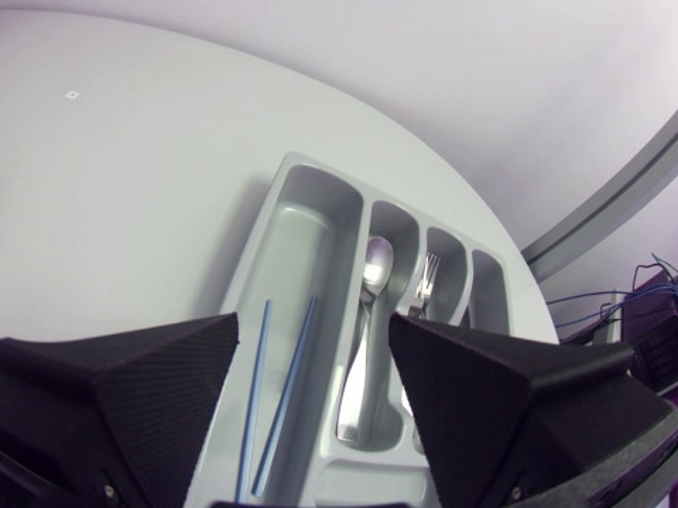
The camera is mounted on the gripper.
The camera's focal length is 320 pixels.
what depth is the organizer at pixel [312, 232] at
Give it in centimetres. 32.7
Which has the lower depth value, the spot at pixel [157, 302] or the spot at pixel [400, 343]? spot at pixel [400, 343]
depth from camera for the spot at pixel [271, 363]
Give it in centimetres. 24.0
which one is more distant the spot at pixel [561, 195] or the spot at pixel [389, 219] spot at pixel [561, 195]
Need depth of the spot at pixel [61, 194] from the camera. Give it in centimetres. 21.6
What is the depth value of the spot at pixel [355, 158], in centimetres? 42.9
